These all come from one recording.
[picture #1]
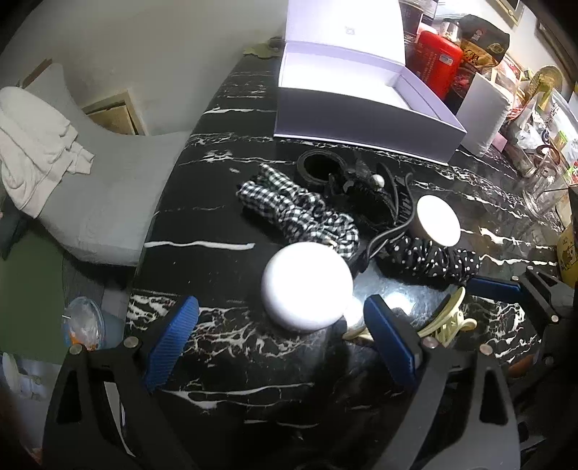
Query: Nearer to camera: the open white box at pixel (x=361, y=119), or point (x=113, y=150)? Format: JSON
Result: {"result": "open white box at pixel (x=361, y=119)"}
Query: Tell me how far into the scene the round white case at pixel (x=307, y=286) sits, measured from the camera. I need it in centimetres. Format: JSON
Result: {"result_cm": 10.9}
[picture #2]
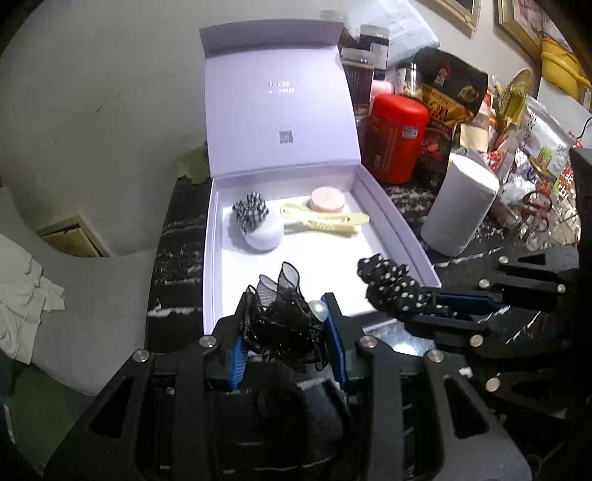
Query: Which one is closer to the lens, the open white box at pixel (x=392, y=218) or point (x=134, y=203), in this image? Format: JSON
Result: {"result": "open white box at pixel (x=392, y=218)"}
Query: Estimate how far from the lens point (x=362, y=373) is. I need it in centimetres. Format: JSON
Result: {"result_cm": 6.5}
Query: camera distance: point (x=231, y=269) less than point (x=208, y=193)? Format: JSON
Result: {"result": true}
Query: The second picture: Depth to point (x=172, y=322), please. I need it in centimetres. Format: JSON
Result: {"result_cm": 22.1}
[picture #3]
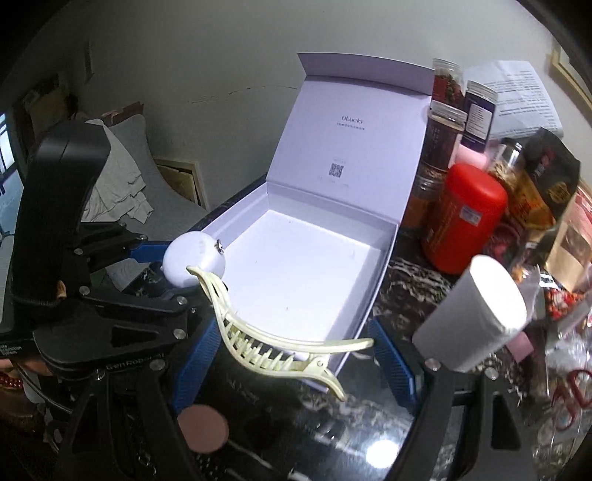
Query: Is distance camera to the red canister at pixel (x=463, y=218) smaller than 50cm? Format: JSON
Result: {"result": true}
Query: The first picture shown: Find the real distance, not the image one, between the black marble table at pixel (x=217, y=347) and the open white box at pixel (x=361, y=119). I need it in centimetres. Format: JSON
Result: {"result_cm": 22.9}
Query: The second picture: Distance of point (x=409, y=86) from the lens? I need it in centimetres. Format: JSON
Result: {"result_cm": 31.2}
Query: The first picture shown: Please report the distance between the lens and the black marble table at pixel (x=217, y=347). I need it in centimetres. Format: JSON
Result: {"result_cm": 12.1}
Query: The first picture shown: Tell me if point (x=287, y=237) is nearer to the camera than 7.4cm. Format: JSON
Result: {"result": false}
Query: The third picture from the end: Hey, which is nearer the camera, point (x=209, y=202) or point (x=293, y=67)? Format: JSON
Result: {"result": "point (x=209, y=202)"}
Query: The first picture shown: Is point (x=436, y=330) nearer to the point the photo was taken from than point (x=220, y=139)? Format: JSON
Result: {"result": true}
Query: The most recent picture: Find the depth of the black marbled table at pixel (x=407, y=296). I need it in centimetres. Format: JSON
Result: {"result_cm": 27.5}
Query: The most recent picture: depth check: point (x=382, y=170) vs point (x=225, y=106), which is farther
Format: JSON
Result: {"result": "point (x=225, y=106)"}
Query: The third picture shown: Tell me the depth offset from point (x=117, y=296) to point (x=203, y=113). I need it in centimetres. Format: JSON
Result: {"result_cm": 54.5}
